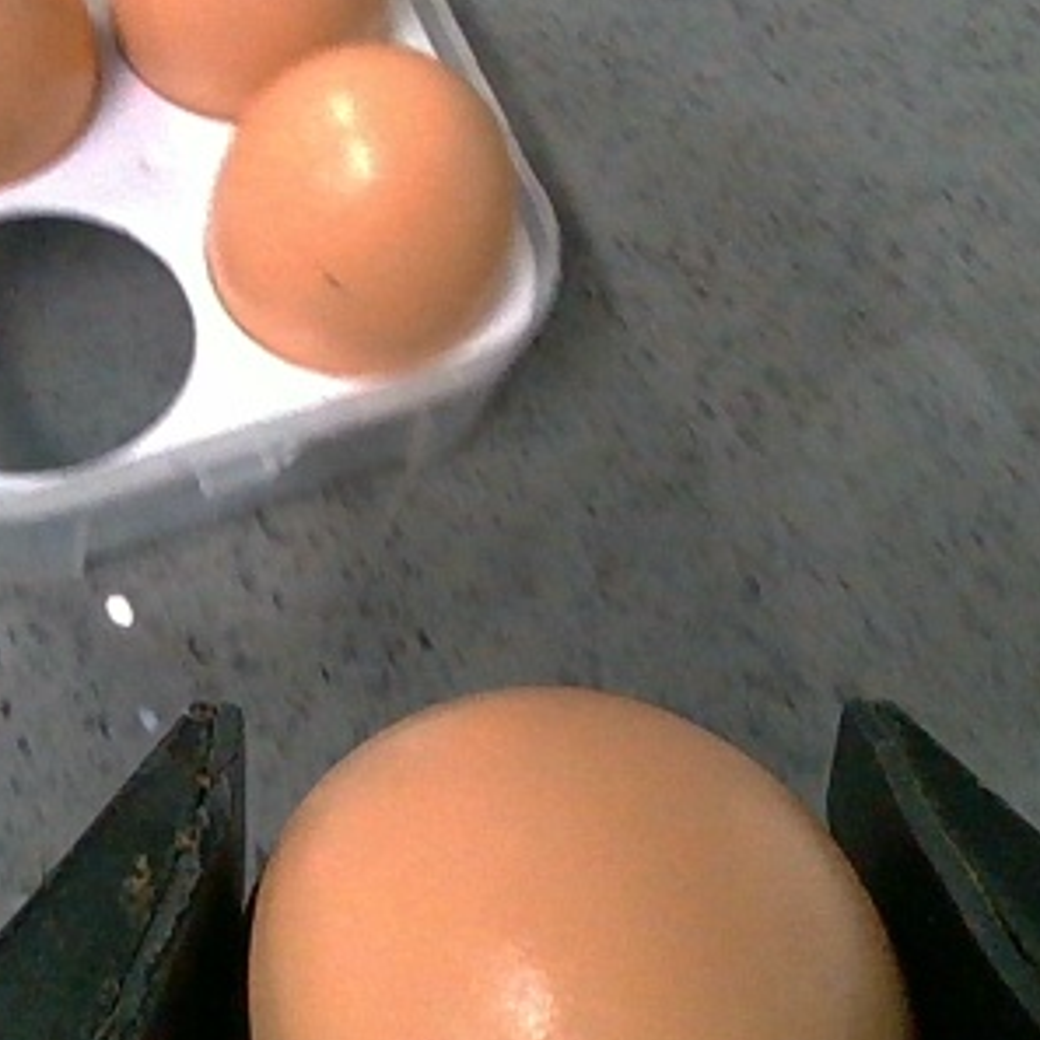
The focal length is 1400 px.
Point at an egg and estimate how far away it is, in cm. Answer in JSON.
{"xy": [572, 989], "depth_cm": 7.3}
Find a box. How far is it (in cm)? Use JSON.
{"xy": [190, 463], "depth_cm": 17.9}
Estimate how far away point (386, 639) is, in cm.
20.6
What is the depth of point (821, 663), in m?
0.216
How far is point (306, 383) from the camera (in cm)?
18.6
